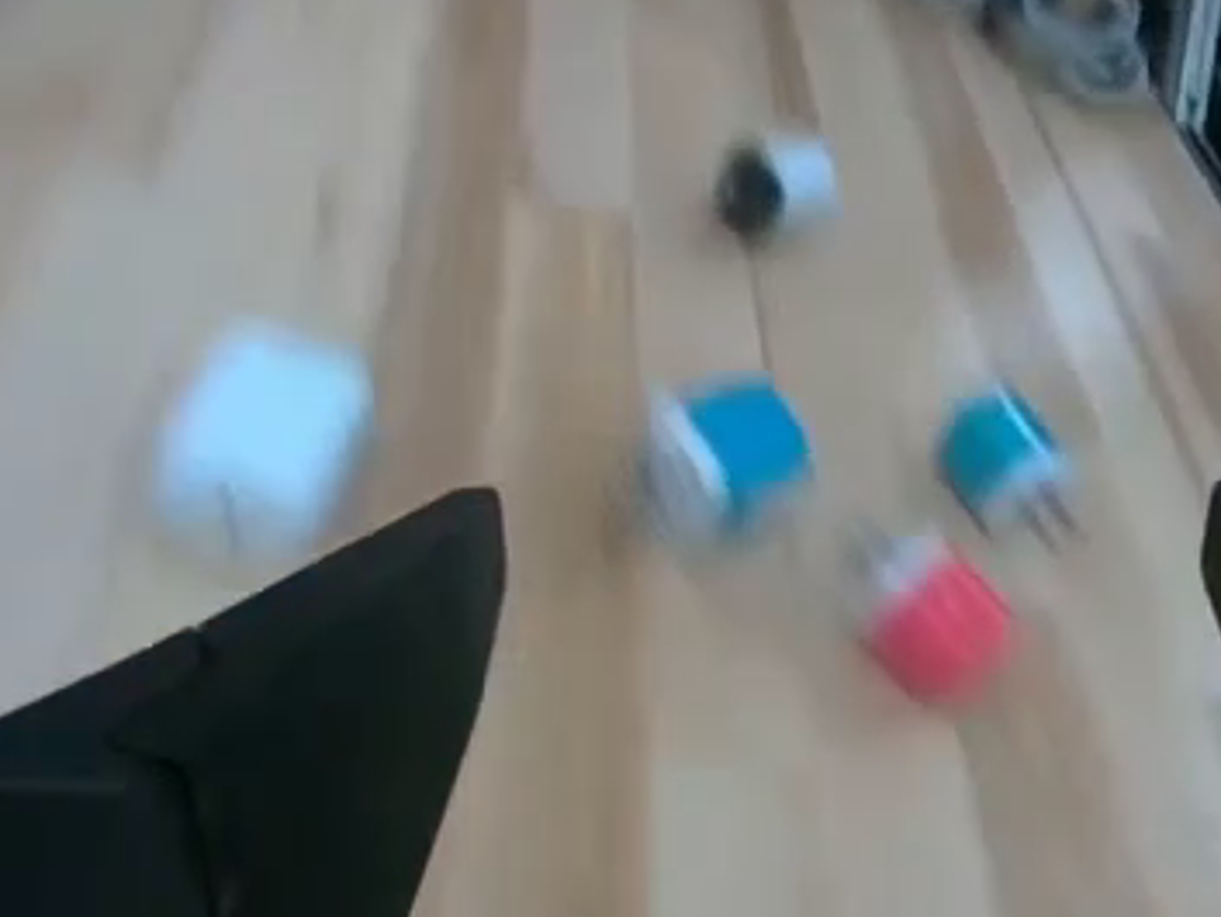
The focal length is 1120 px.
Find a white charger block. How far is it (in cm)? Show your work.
Location: (264, 430)
Edges: (176, 407), (348, 480)
Apparent size = √((348 - 176)² + (480 - 407)²) = 187 px
Real size ≈ 4.2 cm
Distance = focal length · real size / apparent size = 1120 · 4.2 / 187 = 25.2 cm
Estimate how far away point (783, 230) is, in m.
0.437
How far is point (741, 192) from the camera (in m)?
0.418
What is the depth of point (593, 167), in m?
0.425
